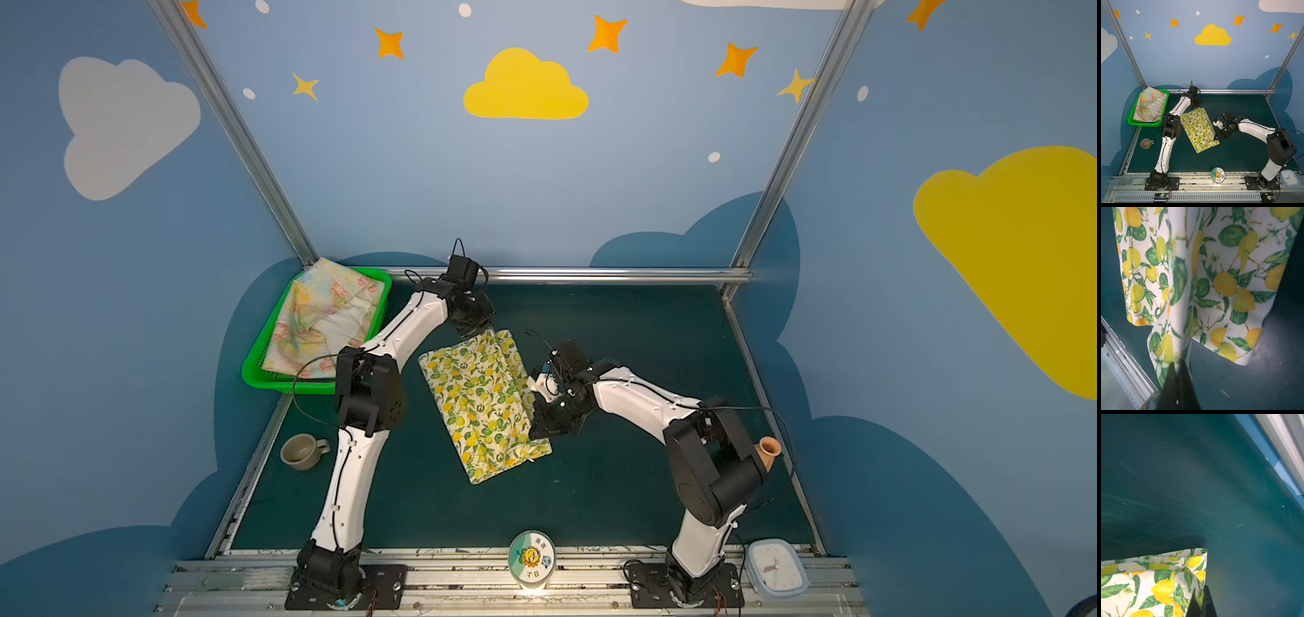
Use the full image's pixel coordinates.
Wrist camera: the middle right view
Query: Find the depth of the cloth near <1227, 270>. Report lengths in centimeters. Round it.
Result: 12 centimeters or so.
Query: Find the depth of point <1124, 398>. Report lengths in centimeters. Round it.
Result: 34 centimeters or so.
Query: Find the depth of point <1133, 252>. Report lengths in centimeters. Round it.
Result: 15 centimeters or so.
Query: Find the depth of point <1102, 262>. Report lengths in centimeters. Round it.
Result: 23 centimeters or so.
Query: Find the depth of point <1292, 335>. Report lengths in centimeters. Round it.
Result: 13 centimeters or so.
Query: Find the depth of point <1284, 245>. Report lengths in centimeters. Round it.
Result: 10 centimeters or so.
